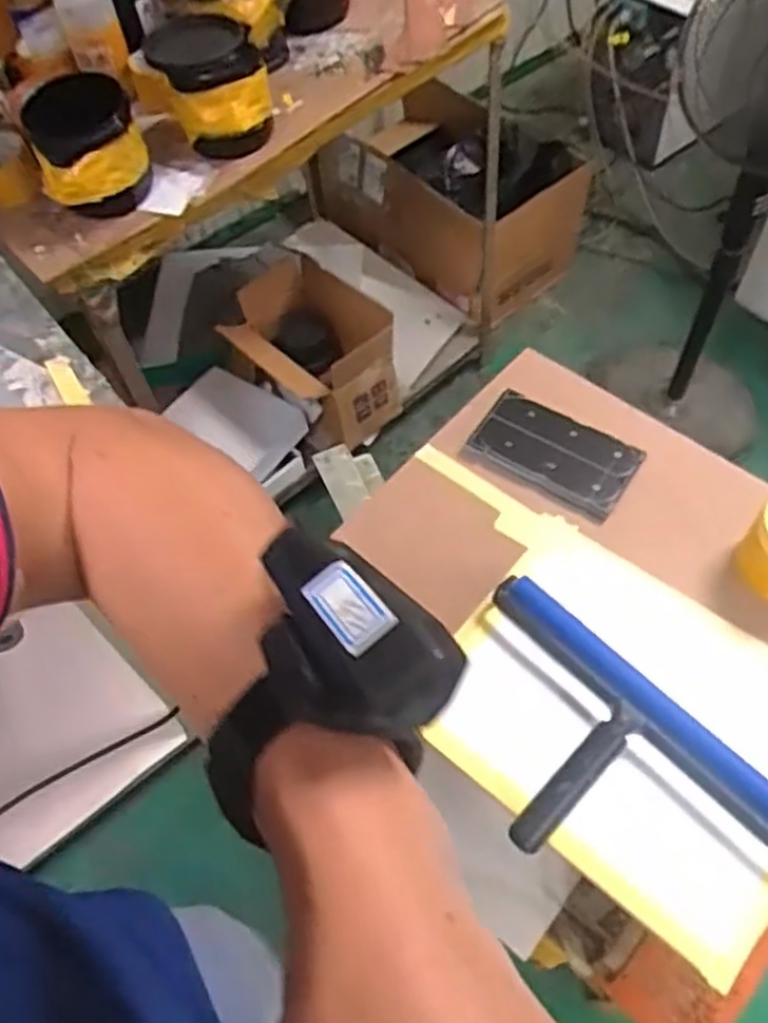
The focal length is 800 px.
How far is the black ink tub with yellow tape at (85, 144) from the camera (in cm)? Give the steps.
Edges: (62, 76), (112, 218)
Physical size ≈ 17.5 cm
Size in the image = √((112 − 62)² + (218 − 76)²) = 151 px
Depth = focal length × physical size / size in the image = 800 × 17.5 / 151 = 92.7 cm
